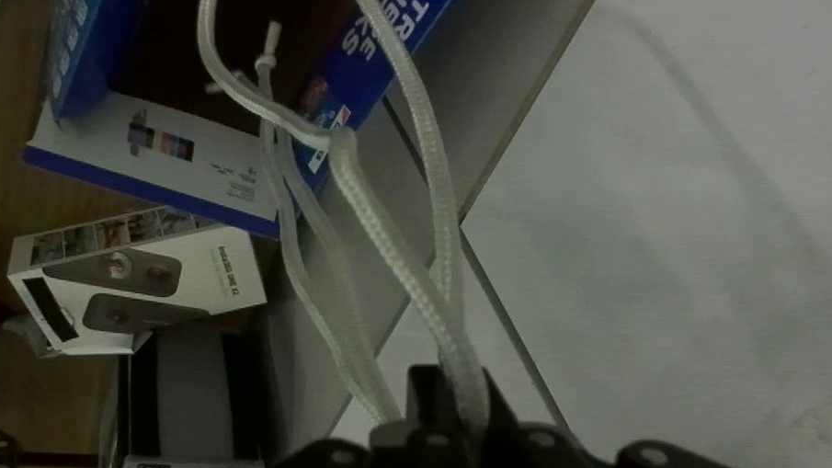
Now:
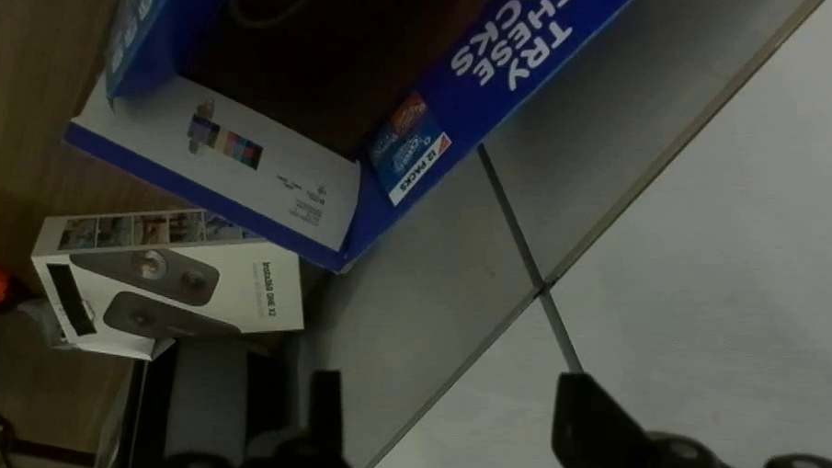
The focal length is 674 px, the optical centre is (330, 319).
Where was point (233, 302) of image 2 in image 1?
[199, 287]
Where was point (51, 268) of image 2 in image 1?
[27, 282]
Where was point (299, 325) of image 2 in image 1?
[262, 299]
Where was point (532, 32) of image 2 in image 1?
[400, 10]
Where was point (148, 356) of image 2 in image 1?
[130, 350]
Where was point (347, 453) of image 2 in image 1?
[322, 404]
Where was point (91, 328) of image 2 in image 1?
[73, 333]
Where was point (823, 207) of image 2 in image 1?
[638, 118]
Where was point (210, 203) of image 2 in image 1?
[157, 196]
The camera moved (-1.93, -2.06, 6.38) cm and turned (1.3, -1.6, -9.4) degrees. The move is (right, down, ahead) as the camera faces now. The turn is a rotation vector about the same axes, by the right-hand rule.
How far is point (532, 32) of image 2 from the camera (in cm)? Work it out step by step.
Match in image 1: (400, 10)
Lens distortion: small
Without the rotation = (400, 10) rotated by (-1.3, 1.6, 9.4) degrees = (466, 44)
Shift in x = 466 − 532 = -66 px
Pixels from centre = 466 − 330 = 136 px
Depth = (focal length × move right − pixels from centre × move ahead) / shift = (674 × (-1.93) − 136 × 6.38) / (-66) = (-1300.82 − 867.68) / (-66) = -2168.5 / (-66) = 32.9 cm
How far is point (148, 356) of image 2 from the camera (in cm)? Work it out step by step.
Match in image 1: (130, 350)
Lens distortion: small
Without the rotation = (130, 350) rotated by (-1.3, 1.6, 9.4) degrees = (146, 334)
Shift in y = 334 − 356 = -22 px
Pixels from centre = 334 − 319 = 15 px
Depth = (focal length × move down − pixels from centre × move ahead) / shift = (674 × (-2.06) − 15 × 6.38) / (-22) = (-1388.44 − 95.7) / (-22) = -1484.14 / (-22) = 67.5 cm
